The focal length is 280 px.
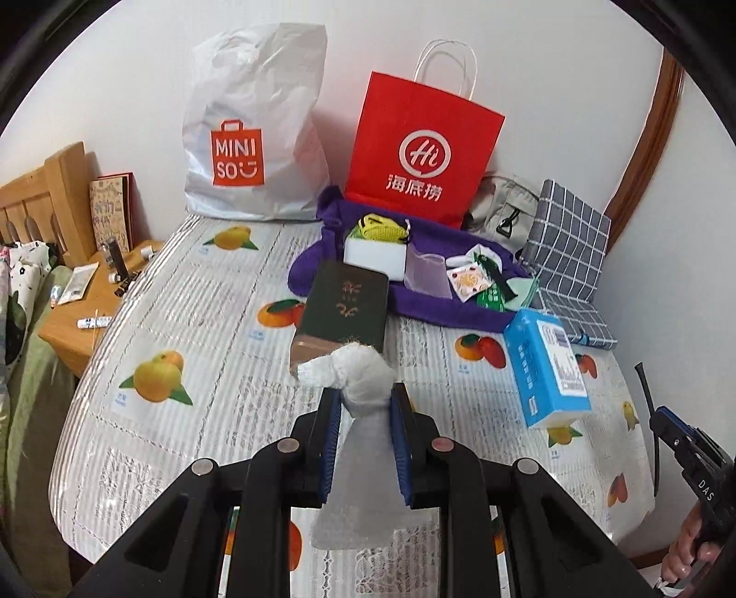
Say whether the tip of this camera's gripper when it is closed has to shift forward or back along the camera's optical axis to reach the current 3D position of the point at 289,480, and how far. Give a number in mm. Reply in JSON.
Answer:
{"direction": "back", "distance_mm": 65}

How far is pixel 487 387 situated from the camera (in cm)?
32.0

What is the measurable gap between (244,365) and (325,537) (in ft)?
0.693

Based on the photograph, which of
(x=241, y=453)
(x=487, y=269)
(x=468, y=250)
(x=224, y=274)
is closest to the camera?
(x=241, y=453)

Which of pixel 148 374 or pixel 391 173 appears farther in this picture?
pixel 391 173

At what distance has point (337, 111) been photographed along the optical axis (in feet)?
1.406

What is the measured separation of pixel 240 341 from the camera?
0.285 m

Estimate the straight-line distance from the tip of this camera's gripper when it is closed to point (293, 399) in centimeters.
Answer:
15.0

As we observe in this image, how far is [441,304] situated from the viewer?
13.57 inches

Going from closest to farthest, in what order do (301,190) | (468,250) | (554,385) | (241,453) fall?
(241,453) → (554,385) → (301,190) → (468,250)

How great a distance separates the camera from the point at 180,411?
0.217 metres

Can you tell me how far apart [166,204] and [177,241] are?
32.3 cm

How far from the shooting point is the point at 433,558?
0.179 metres

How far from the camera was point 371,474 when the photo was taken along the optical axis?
10.6 cm

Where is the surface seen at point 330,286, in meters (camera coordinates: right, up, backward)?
(-0.033, 0.033, -0.279)

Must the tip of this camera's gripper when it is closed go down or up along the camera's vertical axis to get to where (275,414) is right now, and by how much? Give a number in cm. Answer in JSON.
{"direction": "down", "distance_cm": 5.3}

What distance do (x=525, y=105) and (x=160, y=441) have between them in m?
0.792

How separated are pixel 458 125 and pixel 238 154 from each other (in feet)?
1.098

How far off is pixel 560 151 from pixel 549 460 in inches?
25.22

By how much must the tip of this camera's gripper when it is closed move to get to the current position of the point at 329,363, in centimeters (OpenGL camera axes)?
(-1.6, 1.4, -0.1)

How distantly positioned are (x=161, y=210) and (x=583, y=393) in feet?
3.049

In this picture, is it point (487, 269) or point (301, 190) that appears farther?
point (487, 269)

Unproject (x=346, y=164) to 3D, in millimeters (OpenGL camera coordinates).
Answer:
(-34, 314, -512)

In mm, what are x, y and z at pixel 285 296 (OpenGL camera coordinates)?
(-95, 29, -339)

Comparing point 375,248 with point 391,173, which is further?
point 391,173

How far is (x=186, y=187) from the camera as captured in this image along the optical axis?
38.0 centimetres

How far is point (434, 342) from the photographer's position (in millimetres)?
346
